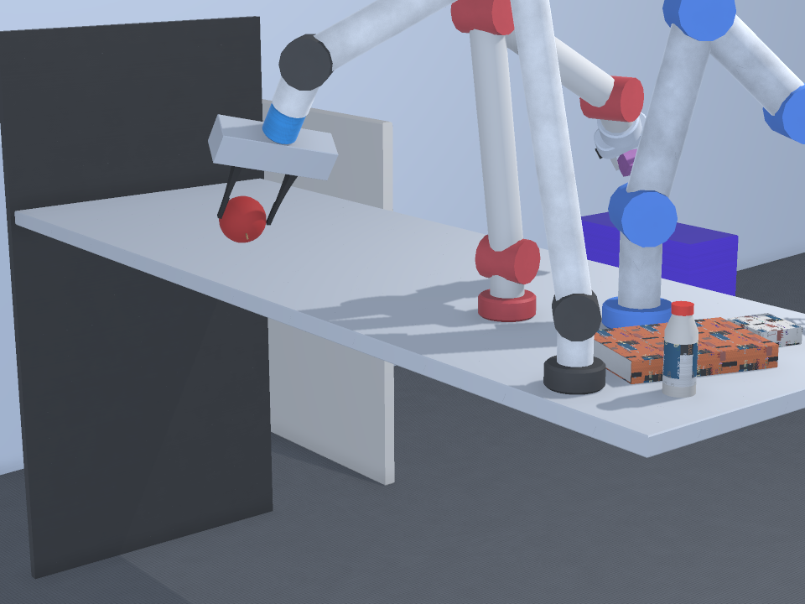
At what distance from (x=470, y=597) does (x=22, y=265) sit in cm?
122.6

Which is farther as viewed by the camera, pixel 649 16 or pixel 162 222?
pixel 649 16

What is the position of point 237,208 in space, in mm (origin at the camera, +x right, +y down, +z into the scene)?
(-221, -125, 2086)

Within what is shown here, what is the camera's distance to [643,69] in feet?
18.929

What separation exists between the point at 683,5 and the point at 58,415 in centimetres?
184.6

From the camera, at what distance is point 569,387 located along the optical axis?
6.884 feet

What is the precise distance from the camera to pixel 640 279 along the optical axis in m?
2.390

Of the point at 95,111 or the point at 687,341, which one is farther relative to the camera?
the point at 95,111

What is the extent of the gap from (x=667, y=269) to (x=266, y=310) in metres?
2.794

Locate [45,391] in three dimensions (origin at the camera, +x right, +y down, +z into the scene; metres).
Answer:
(-0.798, 0.200, 3.476)

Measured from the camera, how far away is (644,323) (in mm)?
2383

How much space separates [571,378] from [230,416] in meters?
1.836

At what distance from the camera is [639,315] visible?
2381mm

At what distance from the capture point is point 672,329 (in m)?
2.075

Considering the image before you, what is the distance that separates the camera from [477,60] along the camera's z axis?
2.340 meters

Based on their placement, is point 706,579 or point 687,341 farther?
point 706,579

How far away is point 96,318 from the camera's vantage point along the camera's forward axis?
3.519 meters

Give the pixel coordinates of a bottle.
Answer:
[680,351]

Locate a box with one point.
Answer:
[771,328]
